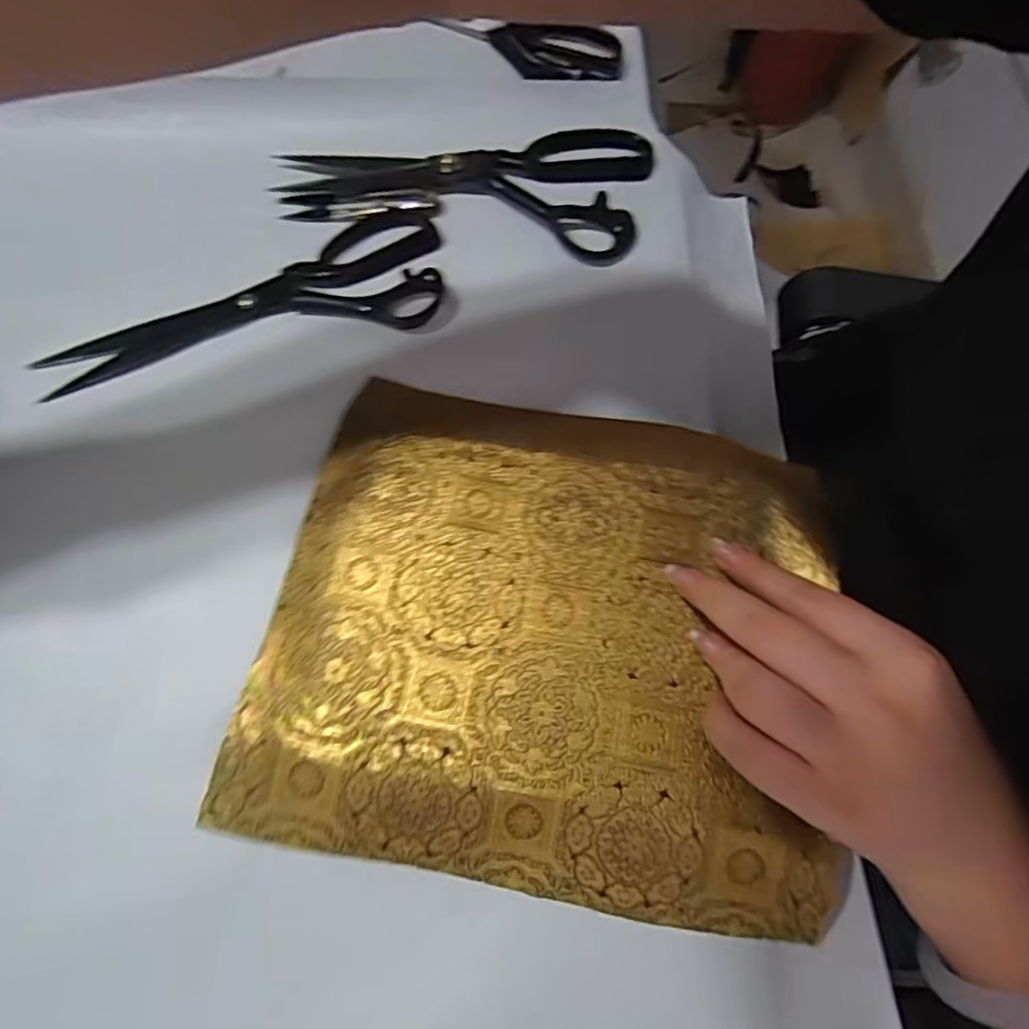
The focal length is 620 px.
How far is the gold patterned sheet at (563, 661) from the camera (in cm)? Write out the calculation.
Edge pixels: (221, 741), (849, 874)
Real size across the line of sight ≈ 31.0 cm
Size in the image = sqrt((849 - 221)^2 + (874 - 741)^2) = 642 px
Depth = focal length * real size / size in the image = 620 * 31.0 / 642 = 29.9 cm
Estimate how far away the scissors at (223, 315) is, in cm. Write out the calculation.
Edge pixels: (31, 365), (445, 285)
Real size across the line of sight ≈ 25.3 cm
Size in the image = sqrt((445 - 31)^2 + (365 - 285)^2) = 422 px
Depth = focal length * real size / size in the image = 620 * 25.3 / 422 = 37.2 cm
